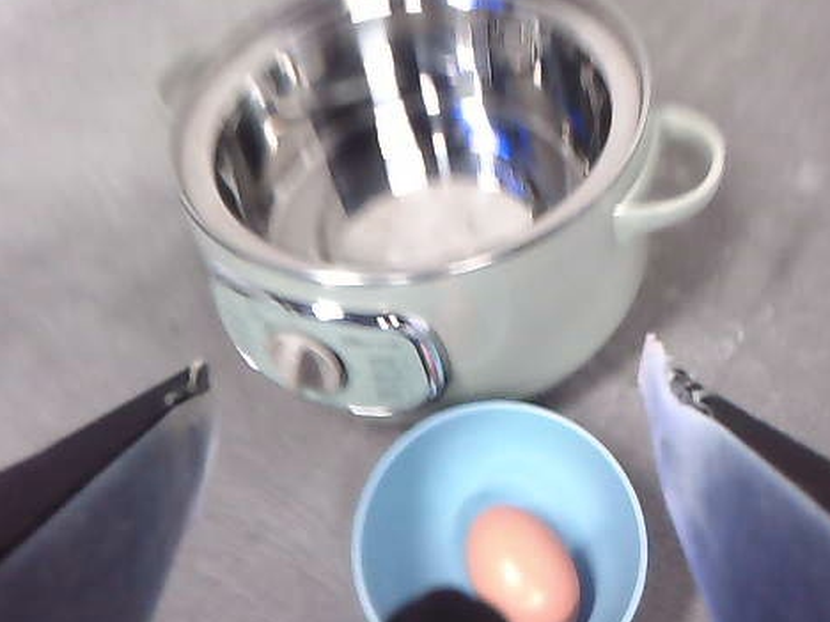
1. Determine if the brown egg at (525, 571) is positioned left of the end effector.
No
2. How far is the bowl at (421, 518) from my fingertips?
The distance from the fingertips to the bowl at (421, 518) is 25.9 cm.
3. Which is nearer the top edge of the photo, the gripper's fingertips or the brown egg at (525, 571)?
The gripper's fingertips are nearer the top of the photo than the brown egg at (525, 571).
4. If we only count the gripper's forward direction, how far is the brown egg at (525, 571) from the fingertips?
The brown egg at (525, 571) lies ahead of the gripper tips, along the gripper axis, by 14.5 cm.
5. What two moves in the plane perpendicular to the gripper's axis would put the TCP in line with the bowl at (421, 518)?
In gripper coordinates, pointing the fingers straight at the bowl at (421, 518) calls for a shift of 0.6 cm left and 18.5 cm down.
